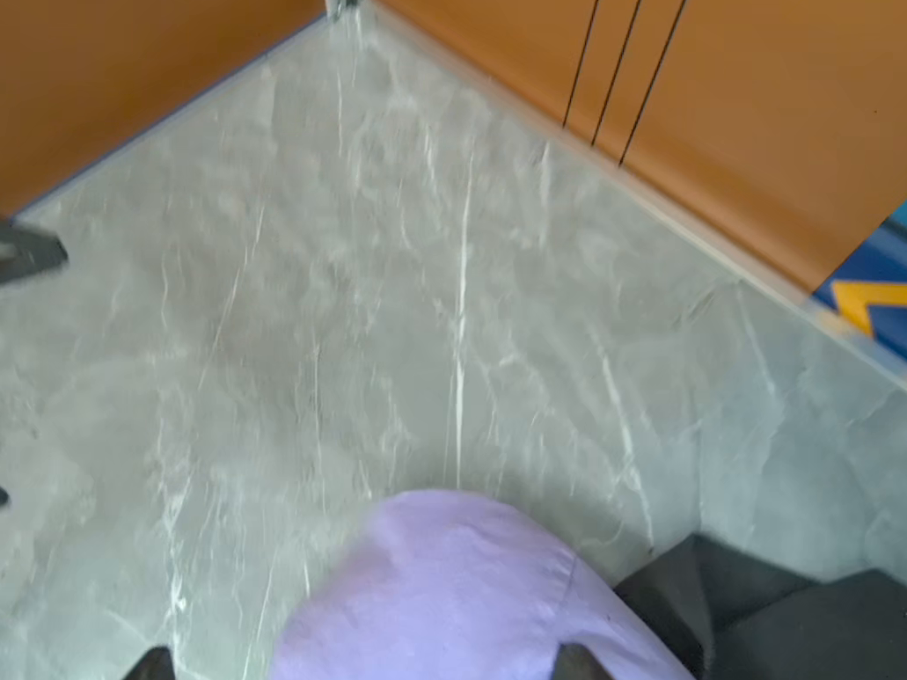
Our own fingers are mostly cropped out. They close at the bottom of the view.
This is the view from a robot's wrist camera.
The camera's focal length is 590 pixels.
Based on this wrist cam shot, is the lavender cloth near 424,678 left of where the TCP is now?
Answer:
nope
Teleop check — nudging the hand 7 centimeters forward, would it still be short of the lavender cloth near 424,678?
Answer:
yep
